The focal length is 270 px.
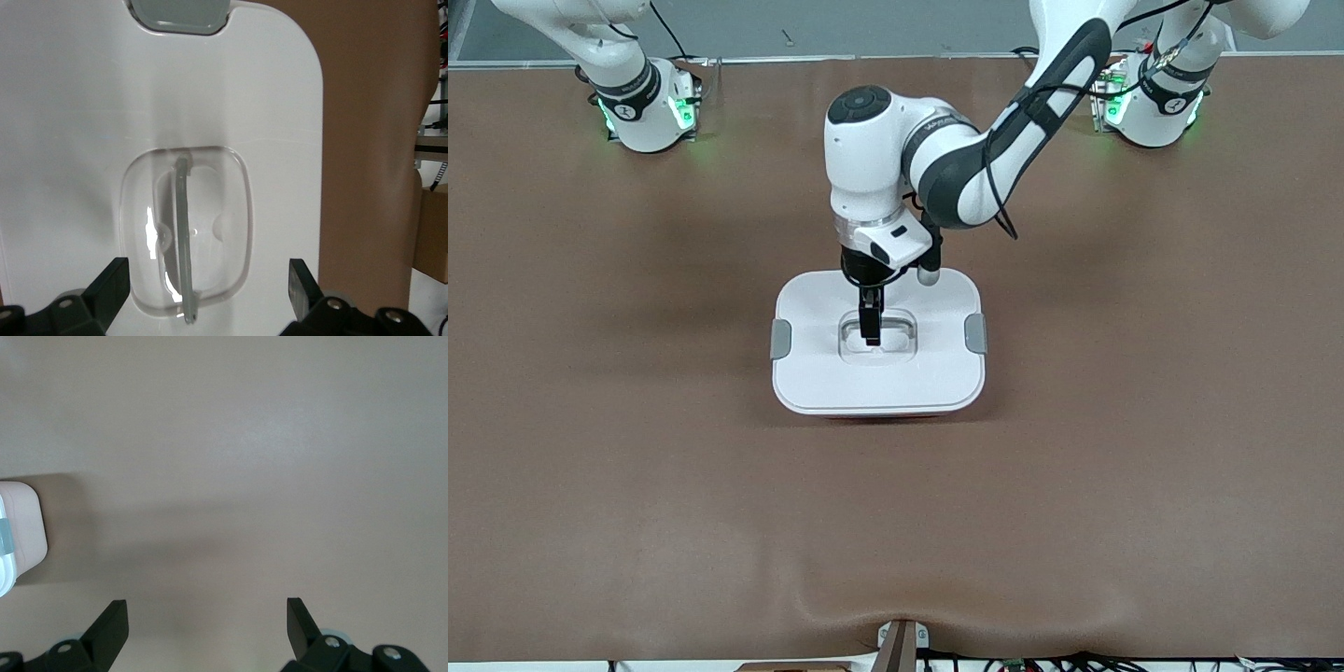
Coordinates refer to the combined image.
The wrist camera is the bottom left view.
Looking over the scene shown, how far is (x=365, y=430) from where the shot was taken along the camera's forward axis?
1.923 ft

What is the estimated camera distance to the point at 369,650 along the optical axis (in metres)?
0.651

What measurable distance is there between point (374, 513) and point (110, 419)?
62.8 cm

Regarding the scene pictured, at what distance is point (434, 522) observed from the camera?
60.8cm

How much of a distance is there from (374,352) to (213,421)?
0.367m

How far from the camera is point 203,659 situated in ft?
2.182

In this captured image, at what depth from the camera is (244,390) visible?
0.582 m

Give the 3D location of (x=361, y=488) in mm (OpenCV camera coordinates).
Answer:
(304, -36, 603)

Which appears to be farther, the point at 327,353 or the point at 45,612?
the point at 45,612

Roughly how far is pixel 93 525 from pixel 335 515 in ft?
1.824

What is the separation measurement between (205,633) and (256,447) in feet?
1.506

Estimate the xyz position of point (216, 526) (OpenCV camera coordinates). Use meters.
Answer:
(-0.022, 0.049, 0.621)

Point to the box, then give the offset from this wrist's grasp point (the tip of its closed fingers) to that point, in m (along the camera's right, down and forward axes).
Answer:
(24,525), offset (-0.400, -0.018, 0.384)

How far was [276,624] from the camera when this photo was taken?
25.53 inches

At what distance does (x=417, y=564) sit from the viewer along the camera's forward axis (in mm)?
621

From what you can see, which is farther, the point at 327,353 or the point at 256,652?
the point at 256,652

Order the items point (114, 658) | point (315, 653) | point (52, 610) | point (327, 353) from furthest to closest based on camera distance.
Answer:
point (52, 610), point (327, 353), point (114, 658), point (315, 653)

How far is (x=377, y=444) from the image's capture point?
1.934ft
